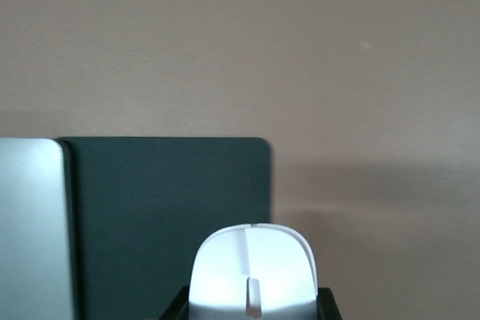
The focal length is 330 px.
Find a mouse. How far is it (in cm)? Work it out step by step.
Position in the image: (253, 280)
Edge pixels: (189, 307), (317, 307)
Size in pixels = 317 - 189 = 128 px
True size ≈ 5.2 cm
Distance = focal length × true size / size in pixels = 330 × 5.2 / 128 = 13.4 cm
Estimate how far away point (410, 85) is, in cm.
24.1
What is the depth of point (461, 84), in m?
0.242
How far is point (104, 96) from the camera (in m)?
0.239
